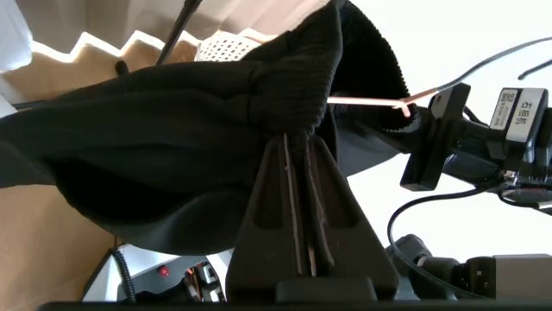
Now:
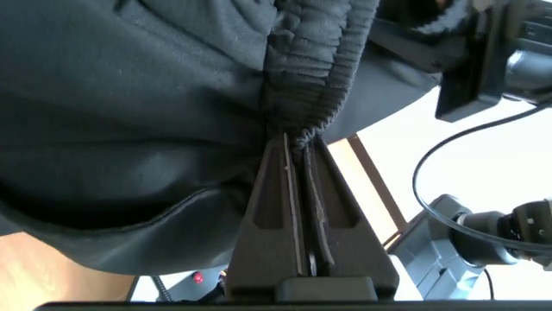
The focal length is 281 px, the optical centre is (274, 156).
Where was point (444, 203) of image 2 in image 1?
[409, 243]
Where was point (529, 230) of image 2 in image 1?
[476, 280]
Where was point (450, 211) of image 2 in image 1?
[413, 252]
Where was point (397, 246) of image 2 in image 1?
hidden
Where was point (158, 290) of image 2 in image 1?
[123, 278]
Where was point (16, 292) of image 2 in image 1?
out of view
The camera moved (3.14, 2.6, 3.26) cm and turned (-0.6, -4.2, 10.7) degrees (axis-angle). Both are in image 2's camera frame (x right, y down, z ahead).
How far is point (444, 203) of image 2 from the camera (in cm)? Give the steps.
Match in image 1: (409, 243)
Lens distortion: small
With the camera's turn undone = (409, 243) rotated by (0.6, 4.2, -10.7) degrees = (449, 214)
Parallax in y = 214 - 203 = 11 px
Pixels from centre = 214 - 156 = 58 px
Depth = (focal length * move down - pixels from centre * move ahead) / parallax = (281 * 2.6 - 58 * 3.26) / 11 = (730.6 - 189.08) / 11 = 541.52 / 11 = 49.2 cm
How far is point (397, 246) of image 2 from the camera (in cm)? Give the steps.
Match in image 1: hidden, so can't triangulate
Estimated depth: about 42.4 cm
